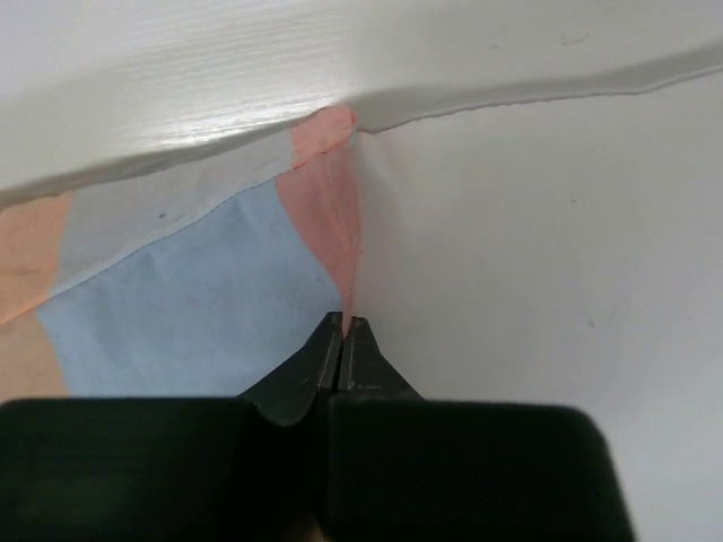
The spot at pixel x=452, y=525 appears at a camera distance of 2.8cm.
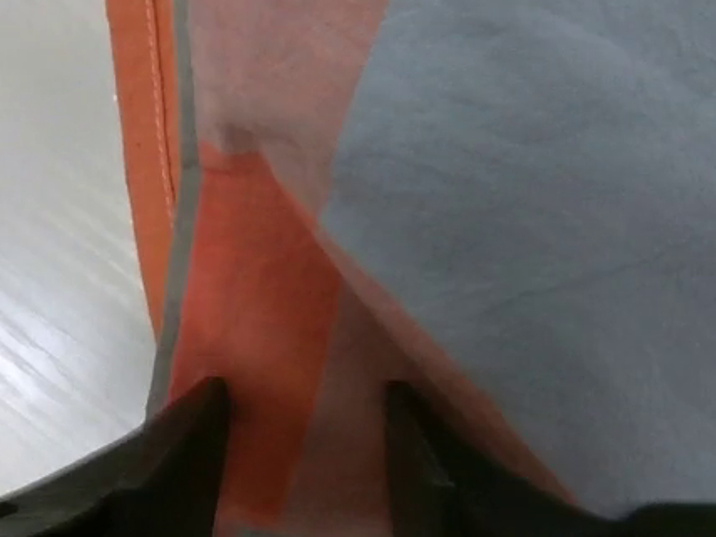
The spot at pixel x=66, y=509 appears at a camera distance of 7.2cm.
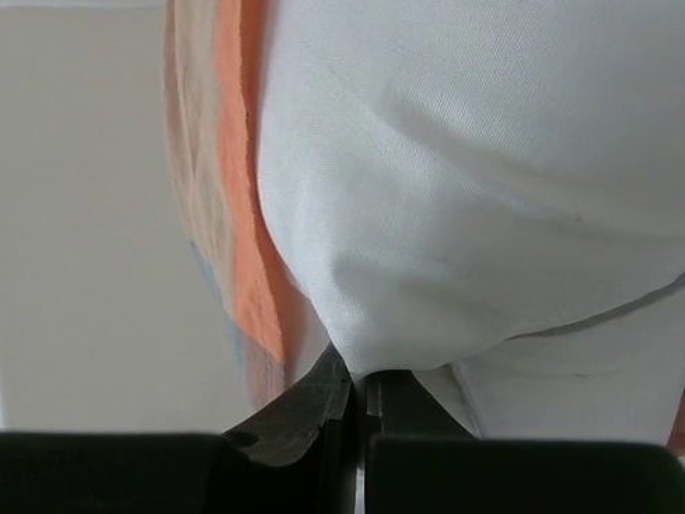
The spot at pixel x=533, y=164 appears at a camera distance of 10.9cm.
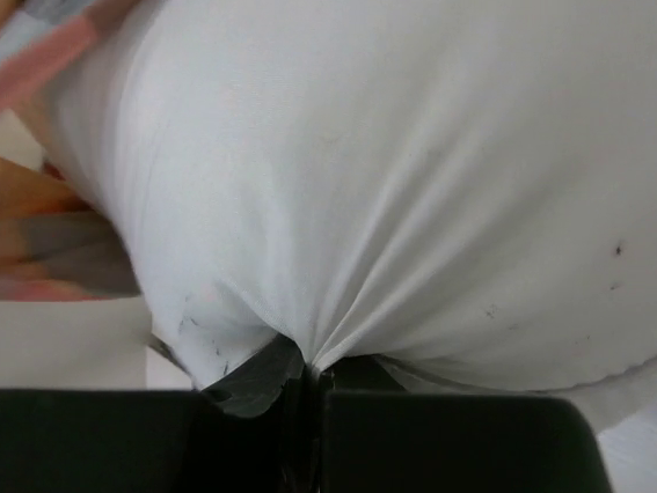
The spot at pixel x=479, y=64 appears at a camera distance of 11.2cm.
